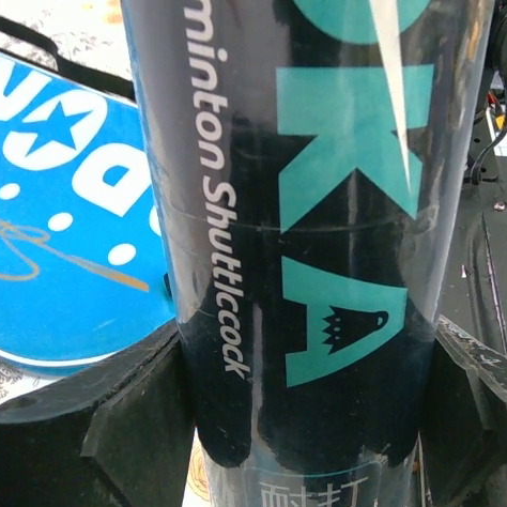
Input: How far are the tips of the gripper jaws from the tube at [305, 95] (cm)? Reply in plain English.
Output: I'd put it at 9.6 centimeters.
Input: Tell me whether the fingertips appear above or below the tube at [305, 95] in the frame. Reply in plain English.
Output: The fingertips appear below the tube at [305, 95] in the frame.
